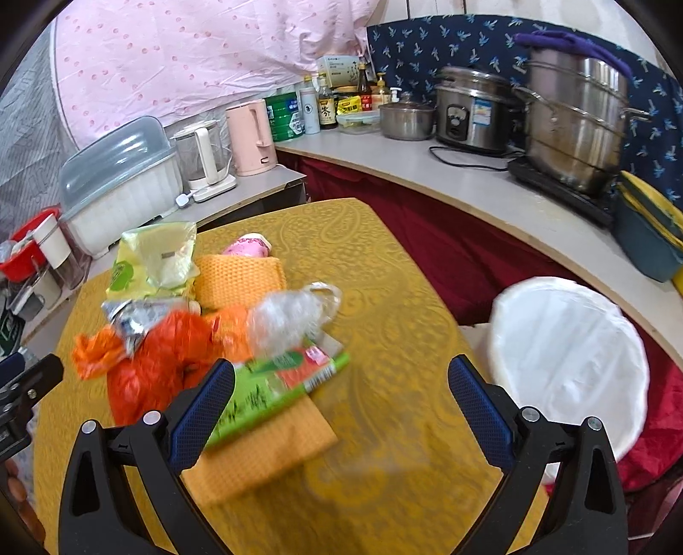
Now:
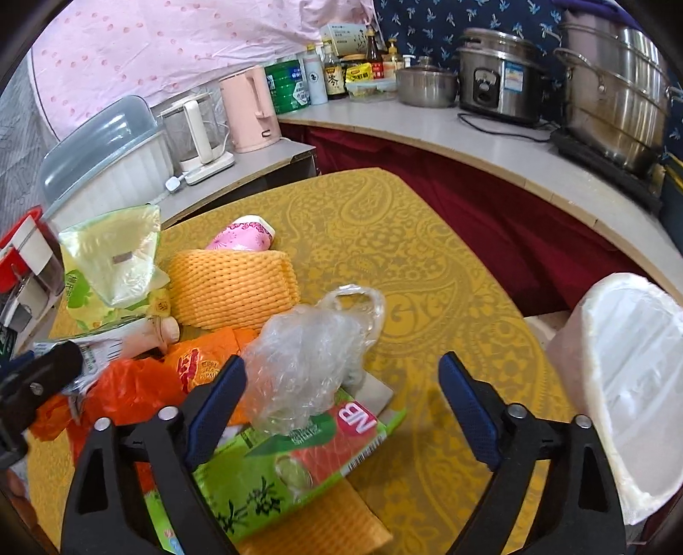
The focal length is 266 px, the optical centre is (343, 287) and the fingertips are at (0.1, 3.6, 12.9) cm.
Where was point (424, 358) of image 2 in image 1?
[366, 329]
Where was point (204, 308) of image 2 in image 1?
[221, 294]
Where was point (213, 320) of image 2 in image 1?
[227, 303]
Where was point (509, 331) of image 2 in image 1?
[431, 315]
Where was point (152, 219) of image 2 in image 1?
[190, 230]
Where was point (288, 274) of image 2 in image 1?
[280, 272]
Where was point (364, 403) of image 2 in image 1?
[323, 349]
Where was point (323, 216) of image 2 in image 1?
[307, 236]
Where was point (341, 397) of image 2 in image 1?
[307, 343]
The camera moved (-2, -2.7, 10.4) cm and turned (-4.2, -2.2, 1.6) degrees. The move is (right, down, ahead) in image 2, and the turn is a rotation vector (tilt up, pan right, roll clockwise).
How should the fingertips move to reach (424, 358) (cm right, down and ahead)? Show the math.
In image 1: (366, 329)
Lens distortion: too large to triangulate
Depth ≈ 17.3 cm
Right of the camera ≈ 5.6 cm
Down from the camera ≈ 5.0 cm
Offset = (right, down, depth) − fingertips = (5.6, 5.0, 17.3) − (0.1, 3.6, 12.9) = (5.5, 1.4, 4.4) cm
Is that point where the fingertips would close? no
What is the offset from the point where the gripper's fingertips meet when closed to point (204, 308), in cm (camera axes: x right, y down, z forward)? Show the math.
In image 1: (221, 294)
Lens distortion: significant, but it mostly cancels in the depth
Corrected for the turn = (221, 294) rotated by (4.2, 2.2, -1.6) degrees = (233, 278)
Parallax in y = 278 − 308 = -30 px
Pixels from centre = 278 − 287 = -9 px
Depth = (focal length × move down − pixels from centre × move ahead) / parallax = (266 × (-2.7) − (-9) × 10.4) / (-30) = (-718.2 − (-93.6)) / (-30) = -624.6 / (-30) = 20.8 cm
Right of the camera ≈ -12.1 cm
Down from the camera ≈ 1.9 cm
Offset = (right, down, depth) − fingertips = (-12.1, 1.9, 20.8) − (0.1, 3.6, 12.9) = (-12.2, -1.7, 7.9) cm
Is that point where the fingertips would close? no
